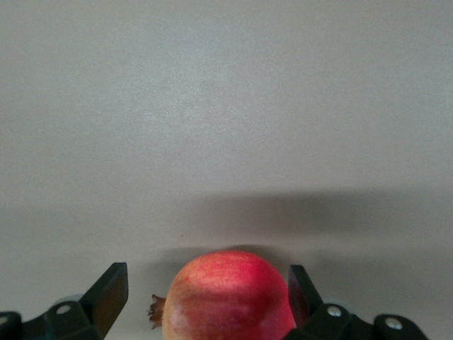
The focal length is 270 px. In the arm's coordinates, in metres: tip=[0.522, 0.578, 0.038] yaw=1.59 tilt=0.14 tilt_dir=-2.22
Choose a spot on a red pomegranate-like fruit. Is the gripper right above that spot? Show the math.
Red pomegranate-like fruit: at (226, 297)
Spot straight below the gripper: (210, 270)
Offset right in the image ≈ 0.011 m
Offset up in the image ≈ -0.011 m
Image right, in the arm's axes = (cos(yaw), sin(yaw)) = (cos(1.59), sin(1.59)) = (-0.019, 1.000)
Image up, in the arm's axes = (-sin(yaw), cos(yaw)) = (-1.000, -0.019)
Move = offset right × image right + offset up × image up = 0.011 × (-0.019, 1.000) + (-0.011) × (-1.000, -0.019) = (0.011, 0.011) m
New position = tip + move = (0.522, 0.578) + (0.011, 0.011) = (0.533, 0.589) m
Distance to move = √(0.011² + 0.011²) = 0.016 m
Lined up (within 0.02 m)? 0.016 < 0.02, so yes
